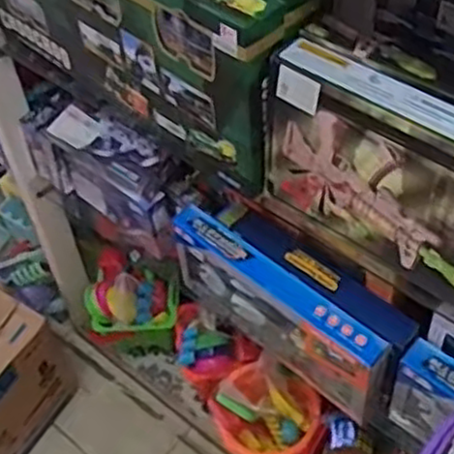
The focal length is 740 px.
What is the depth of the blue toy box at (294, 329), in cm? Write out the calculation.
Opposite edges: (178, 211), (391, 377)
Physical span ≈ 38.1 cm
Span in pixels = √((391 − 178)² + (377 − 211)²) = 270 px
Depth = focal length × physical span / span in pixels = 740 × 38.1 / 270 = 104.4 cm
